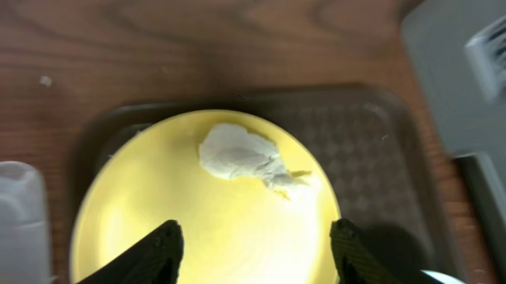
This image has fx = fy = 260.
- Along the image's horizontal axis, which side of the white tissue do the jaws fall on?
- Right
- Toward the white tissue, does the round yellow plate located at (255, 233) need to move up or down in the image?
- Up
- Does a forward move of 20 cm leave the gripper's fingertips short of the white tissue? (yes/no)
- No
